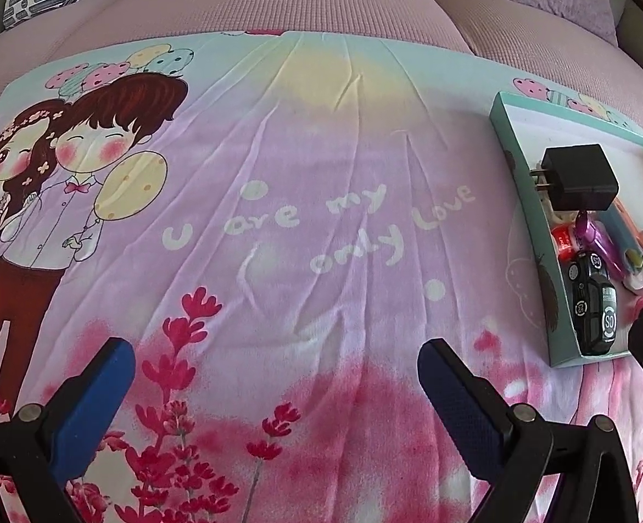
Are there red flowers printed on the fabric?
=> Yes, red flowers are printed on the lower part of the fabric.
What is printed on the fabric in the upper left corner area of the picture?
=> It is a cartoon couple, with one figure holding a round yellow shape.
How much farther than the spot at pixel column 556, row 176 is the tray at column 526, row 192 from the camera?
=> 0.033 m
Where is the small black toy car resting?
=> It is inside the teal-edged tray.
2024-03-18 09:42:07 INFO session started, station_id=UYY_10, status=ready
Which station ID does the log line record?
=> UYY_10
